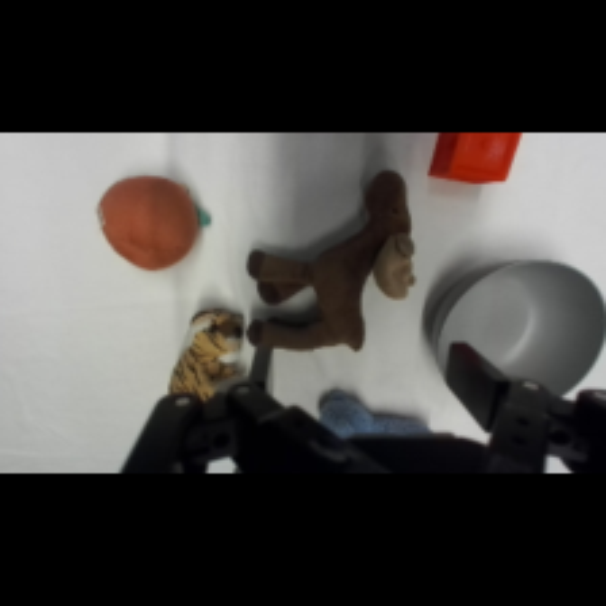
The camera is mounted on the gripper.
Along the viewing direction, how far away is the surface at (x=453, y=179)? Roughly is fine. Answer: 35 cm
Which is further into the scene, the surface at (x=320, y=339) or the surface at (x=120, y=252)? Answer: the surface at (x=320, y=339)
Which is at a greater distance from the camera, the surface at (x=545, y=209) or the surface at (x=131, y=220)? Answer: the surface at (x=545, y=209)
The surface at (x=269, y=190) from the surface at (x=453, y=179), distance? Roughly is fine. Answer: 20 cm
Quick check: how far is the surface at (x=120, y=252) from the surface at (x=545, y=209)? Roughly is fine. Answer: 45 cm
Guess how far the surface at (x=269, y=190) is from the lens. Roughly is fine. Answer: 36 cm
